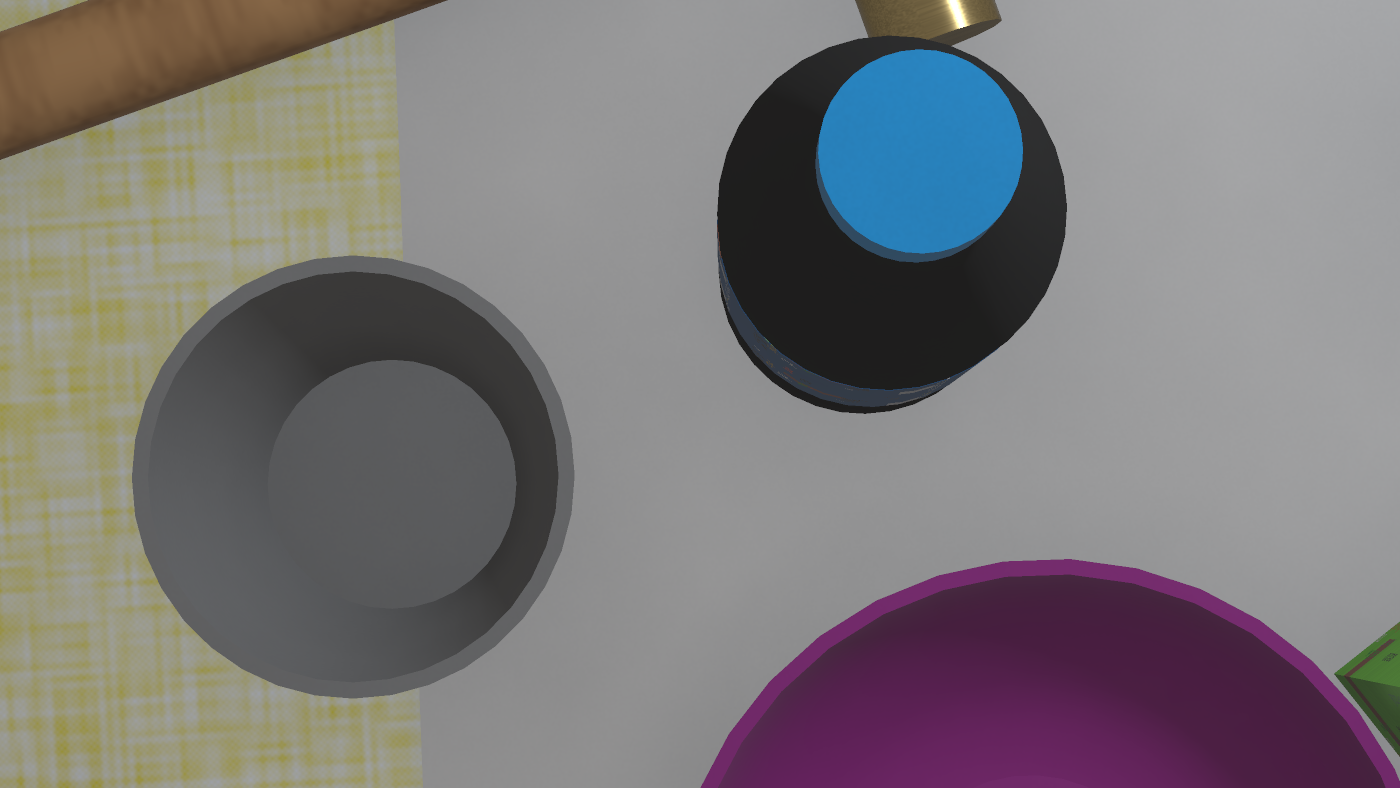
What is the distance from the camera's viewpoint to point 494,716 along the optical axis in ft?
2.529

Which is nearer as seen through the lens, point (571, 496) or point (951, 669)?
point (571, 496)

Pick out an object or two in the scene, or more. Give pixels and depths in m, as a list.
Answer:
- cup (353, 476): 0.769 m

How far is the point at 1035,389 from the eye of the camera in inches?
30.43

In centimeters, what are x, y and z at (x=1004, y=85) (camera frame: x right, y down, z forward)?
(5.2, -5.3, 63.2)

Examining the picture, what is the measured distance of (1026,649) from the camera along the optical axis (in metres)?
0.751

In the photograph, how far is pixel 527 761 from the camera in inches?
30.33

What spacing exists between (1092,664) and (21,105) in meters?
0.245

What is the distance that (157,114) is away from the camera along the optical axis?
2.553ft

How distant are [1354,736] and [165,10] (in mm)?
278

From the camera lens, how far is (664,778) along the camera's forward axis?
77.0 centimetres

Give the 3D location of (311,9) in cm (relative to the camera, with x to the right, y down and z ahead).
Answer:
(-7.9, -7.8, 75.4)

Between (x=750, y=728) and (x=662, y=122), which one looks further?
(x=662, y=122)

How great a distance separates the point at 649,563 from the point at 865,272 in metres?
0.194

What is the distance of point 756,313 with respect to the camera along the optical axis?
634 millimetres

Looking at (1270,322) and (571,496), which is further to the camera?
(1270,322)

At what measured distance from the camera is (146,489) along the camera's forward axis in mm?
689

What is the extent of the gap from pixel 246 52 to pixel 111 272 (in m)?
0.058
